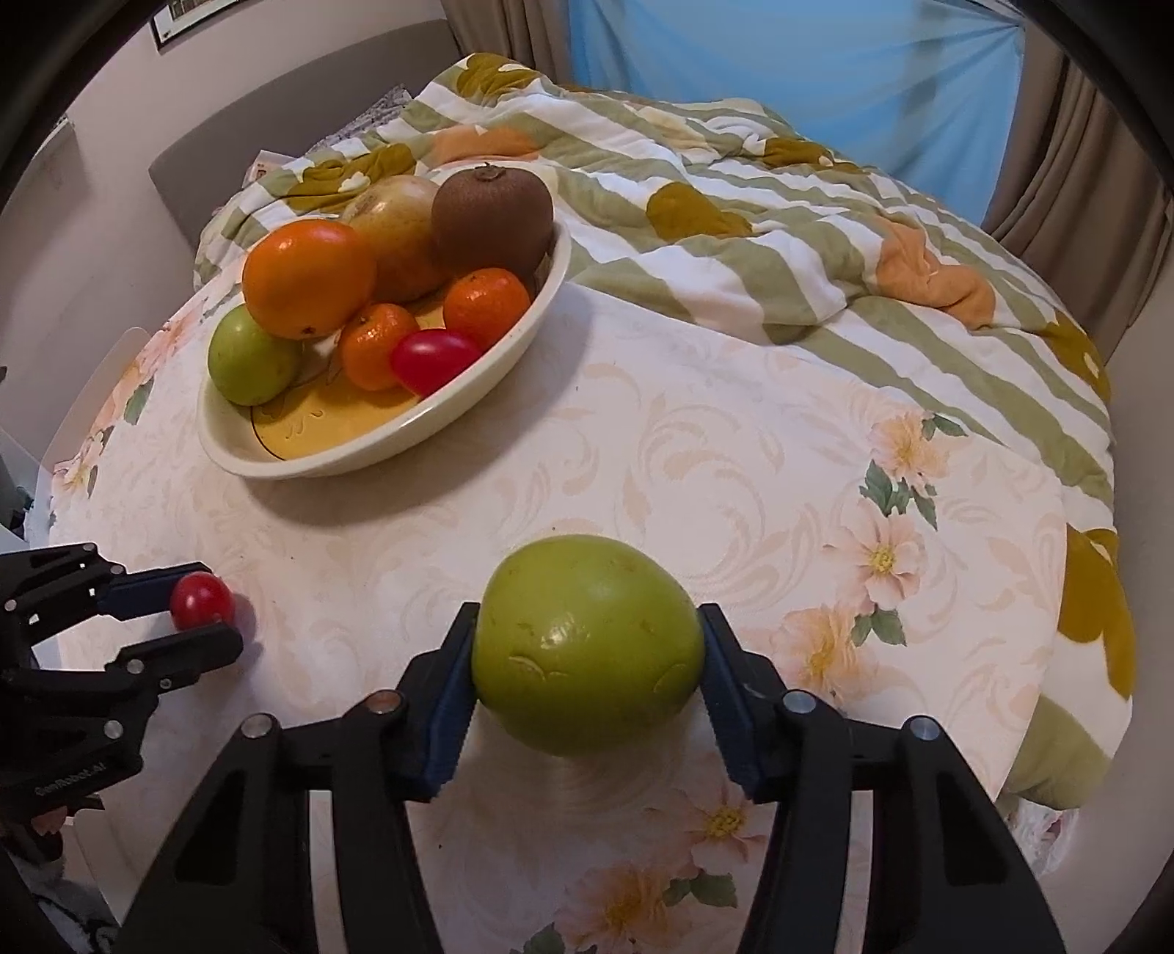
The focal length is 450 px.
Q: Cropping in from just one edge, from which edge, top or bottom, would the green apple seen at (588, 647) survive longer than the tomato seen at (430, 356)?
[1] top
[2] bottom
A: 1
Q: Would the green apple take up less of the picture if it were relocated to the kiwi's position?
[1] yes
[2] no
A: 1
